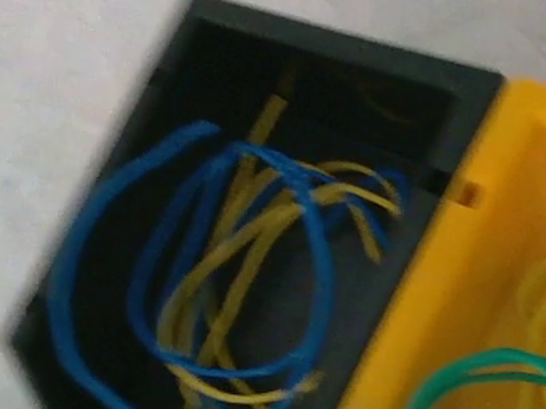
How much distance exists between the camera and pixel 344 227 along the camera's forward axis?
25.5cm

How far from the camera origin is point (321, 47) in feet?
0.648

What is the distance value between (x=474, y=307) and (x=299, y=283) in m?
0.087

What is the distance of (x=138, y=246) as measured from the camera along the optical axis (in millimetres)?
241

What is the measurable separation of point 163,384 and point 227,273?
0.177 ft

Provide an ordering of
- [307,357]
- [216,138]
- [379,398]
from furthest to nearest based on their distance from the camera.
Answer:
1. [216,138]
2. [307,357]
3. [379,398]

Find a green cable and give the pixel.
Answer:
(479, 377)

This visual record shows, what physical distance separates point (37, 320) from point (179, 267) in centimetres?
5.9

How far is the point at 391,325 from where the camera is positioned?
15.9 cm

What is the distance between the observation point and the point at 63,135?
0.354m

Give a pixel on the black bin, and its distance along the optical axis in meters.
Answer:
(336,61), 0.195 meters

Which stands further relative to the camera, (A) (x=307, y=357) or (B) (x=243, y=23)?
(B) (x=243, y=23)

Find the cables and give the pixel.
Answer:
(323,270)

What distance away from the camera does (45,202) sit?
1.130 ft

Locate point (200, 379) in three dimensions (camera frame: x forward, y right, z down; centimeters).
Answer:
(24.6, -2.9, 6.9)

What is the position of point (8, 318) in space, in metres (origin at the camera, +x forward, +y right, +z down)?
(0.330, -0.137, 0.060)

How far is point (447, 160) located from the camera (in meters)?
0.168

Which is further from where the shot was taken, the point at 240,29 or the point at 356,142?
the point at 356,142

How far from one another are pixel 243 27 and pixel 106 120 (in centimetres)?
15.2

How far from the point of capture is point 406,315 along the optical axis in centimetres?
15.9
